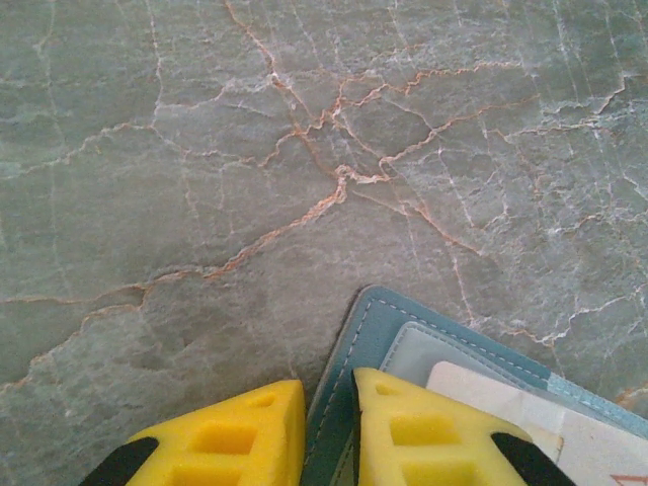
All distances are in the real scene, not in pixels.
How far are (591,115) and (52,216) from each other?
0.504ft

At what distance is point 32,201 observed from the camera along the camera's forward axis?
82 mm

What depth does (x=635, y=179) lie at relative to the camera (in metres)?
0.129

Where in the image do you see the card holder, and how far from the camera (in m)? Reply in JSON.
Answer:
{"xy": [377, 322], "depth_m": 0.099}

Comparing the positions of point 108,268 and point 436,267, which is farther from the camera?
point 436,267

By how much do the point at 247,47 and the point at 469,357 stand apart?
97mm

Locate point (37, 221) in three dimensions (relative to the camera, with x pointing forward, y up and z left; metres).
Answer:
(0.082, 0.005, 0.058)

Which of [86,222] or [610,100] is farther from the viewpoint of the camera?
[610,100]

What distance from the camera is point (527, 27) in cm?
12.1

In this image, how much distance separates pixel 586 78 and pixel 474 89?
4.4 cm

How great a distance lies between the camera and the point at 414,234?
0.105m

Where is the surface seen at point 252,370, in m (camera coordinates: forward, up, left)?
(0.091, -0.029, 0.015)

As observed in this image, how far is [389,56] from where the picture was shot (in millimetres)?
107

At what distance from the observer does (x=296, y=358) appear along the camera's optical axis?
0.094 meters

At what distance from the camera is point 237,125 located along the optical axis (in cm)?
9.5

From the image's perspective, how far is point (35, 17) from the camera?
8.5 cm

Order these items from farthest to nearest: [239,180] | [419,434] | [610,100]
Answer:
[610,100]
[239,180]
[419,434]

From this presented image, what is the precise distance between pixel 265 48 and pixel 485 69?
65 millimetres

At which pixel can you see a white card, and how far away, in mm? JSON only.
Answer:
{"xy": [506, 403], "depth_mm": 105}
